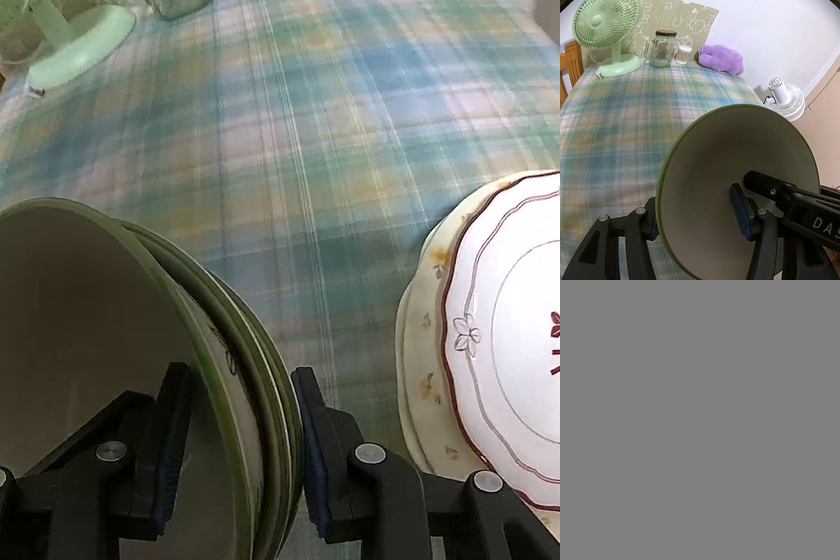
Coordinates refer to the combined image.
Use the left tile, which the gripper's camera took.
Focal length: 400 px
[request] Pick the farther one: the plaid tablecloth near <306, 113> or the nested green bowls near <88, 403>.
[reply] The plaid tablecloth sits farther back.
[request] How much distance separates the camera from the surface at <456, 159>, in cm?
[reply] I'd estimate 25.5 centimeters.
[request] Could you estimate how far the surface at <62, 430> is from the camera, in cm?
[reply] The camera is 12.7 centimeters from the surface at <62, 430>.
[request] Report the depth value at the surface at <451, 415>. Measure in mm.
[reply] I'd say 160 millimeters.
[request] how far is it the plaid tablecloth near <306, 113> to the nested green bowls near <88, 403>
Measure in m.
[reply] Straight line: 0.259 meters.
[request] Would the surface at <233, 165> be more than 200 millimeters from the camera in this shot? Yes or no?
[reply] yes
